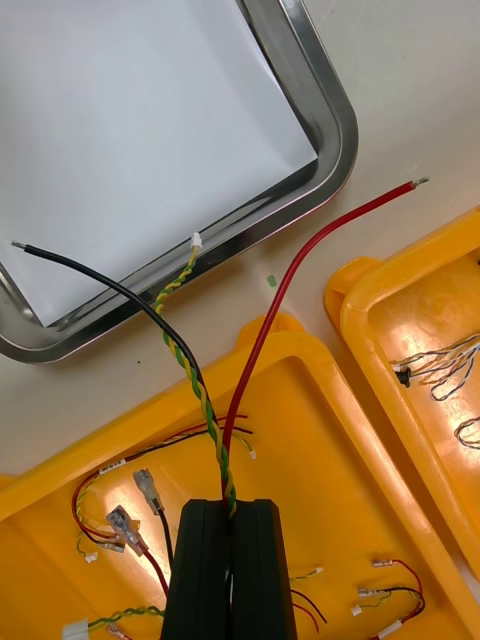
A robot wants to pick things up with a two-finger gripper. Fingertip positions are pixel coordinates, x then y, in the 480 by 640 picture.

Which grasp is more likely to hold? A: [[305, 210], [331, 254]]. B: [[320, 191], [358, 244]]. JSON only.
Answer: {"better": "A", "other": "blocked"}

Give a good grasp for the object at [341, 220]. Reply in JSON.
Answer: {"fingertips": [[301, 195], [334, 268]]}

